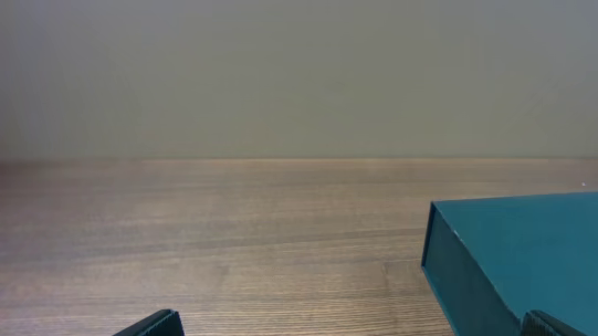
I need the approach-axis distance from the fingertips to the box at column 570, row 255. Answer: ~15.6 cm
Is the box left or right of the gripper, and by how much? Answer: Right 16.7 cm
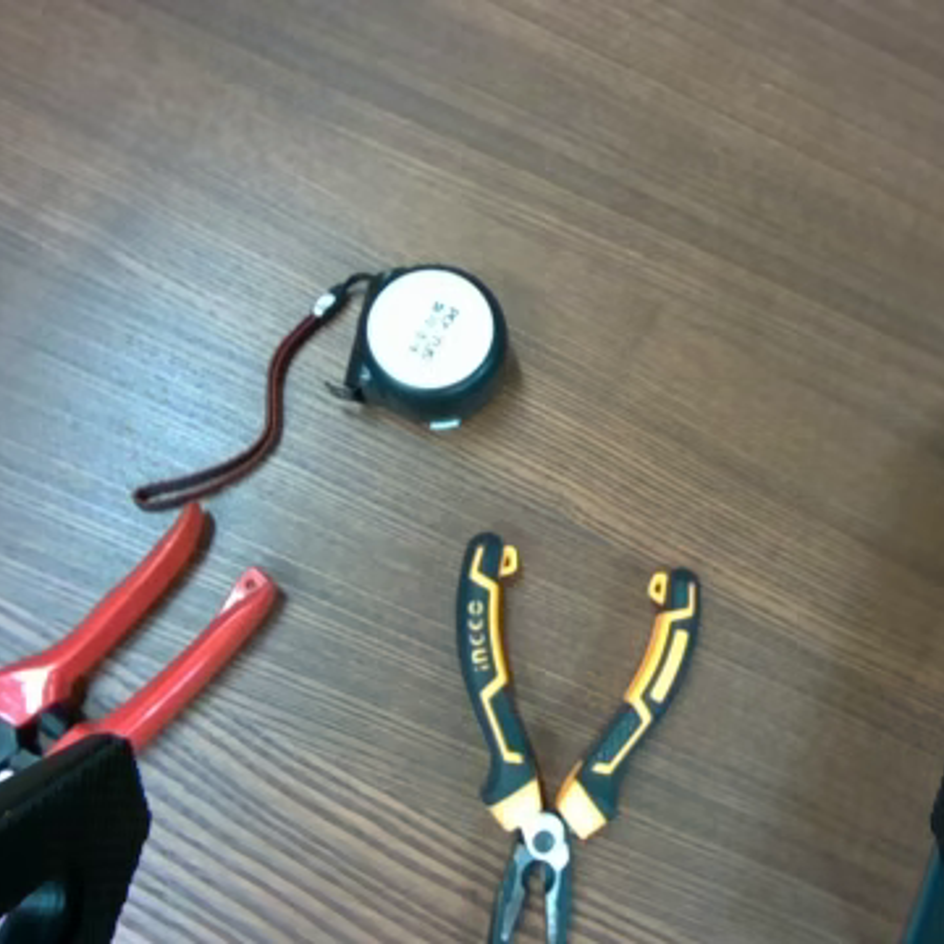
I need the approach-axis distance from the fingertips to the orange-and-black pliers at column 512, row 798. Answer: ~14.3 cm
Is the red pliers at column 24, row 722 left or right of the gripper, and by how much? Answer: Left 17.1 cm
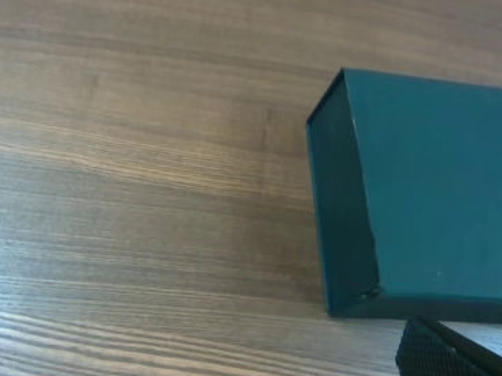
I need the approach-axis distance from the fingertips to the box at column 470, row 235. Answer: ~18.3 cm
Is the box left or right of the gripper, and by how much? Answer: Right 18.8 cm
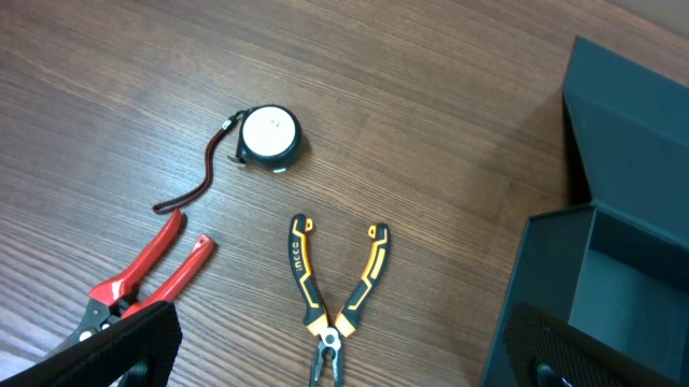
I need the approach-axis distance from the fingertips to the red pliers at column 113, row 305. Answer: ~13.8 cm
Is the orange-and-black pliers at column 317, row 323 left or right of the gripper, and by how much? Answer: Left 2.3 cm
